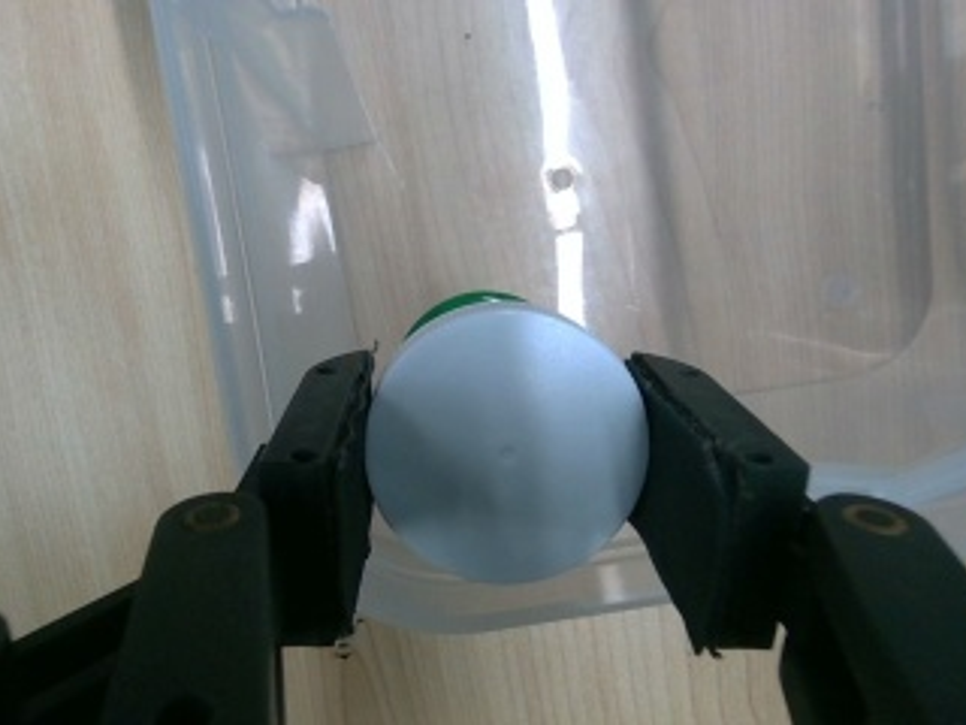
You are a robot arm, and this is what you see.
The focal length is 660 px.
> Would the white bottle make it through a 90 millimetres-wide passage? True or false?
True.
